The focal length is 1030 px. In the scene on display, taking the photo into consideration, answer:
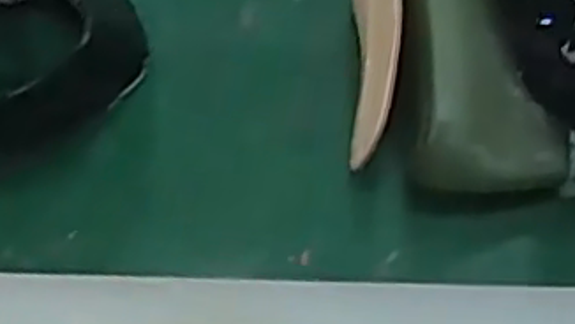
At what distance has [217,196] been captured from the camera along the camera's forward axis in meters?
0.508

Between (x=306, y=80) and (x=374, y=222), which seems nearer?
(x=374, y=222)

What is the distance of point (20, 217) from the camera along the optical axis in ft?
1.663

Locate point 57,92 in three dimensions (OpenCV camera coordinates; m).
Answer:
(-0.121, -0.037, 0.546)

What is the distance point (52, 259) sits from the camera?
1.600 feet

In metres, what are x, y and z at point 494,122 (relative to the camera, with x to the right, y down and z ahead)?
(0.098, -0.019, 0.487)

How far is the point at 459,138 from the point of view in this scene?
479 mm

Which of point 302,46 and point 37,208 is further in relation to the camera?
point 302,46

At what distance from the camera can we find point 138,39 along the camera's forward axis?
1.877ft

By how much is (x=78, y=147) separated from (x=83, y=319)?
0.472ft

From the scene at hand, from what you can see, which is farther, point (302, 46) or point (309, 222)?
point (302, 46)

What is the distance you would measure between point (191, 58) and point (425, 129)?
0.148 meters

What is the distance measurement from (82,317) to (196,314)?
4.5 centimetres

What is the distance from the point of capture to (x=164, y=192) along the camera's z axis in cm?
51.0

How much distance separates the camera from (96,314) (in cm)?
40.7

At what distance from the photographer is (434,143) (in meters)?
0.482

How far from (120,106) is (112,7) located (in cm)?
7.3

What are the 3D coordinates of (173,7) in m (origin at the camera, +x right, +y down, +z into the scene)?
(-0.065, -0.088, 0.589)

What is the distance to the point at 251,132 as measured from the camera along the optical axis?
1.744ft

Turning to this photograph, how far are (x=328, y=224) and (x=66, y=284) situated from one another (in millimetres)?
139

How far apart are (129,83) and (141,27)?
42mm
